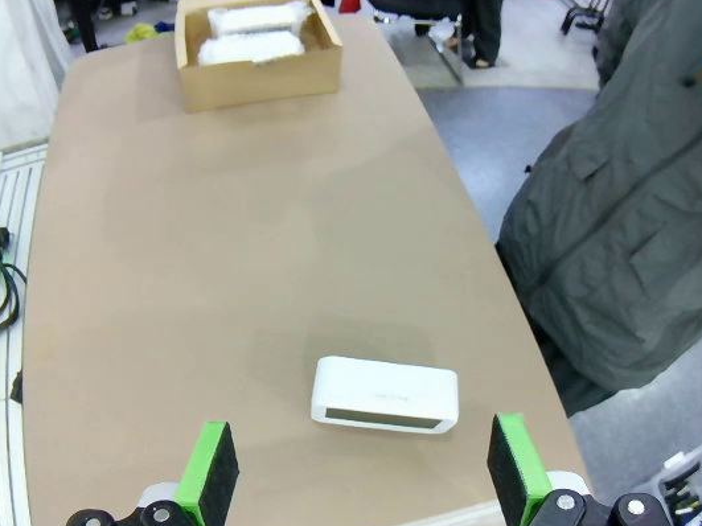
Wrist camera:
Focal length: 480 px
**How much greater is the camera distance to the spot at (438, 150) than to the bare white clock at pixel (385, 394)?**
0.274 metres

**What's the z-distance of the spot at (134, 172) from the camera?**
0.623 metres

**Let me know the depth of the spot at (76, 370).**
0.468 metres

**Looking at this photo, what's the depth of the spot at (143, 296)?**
0.524 metres

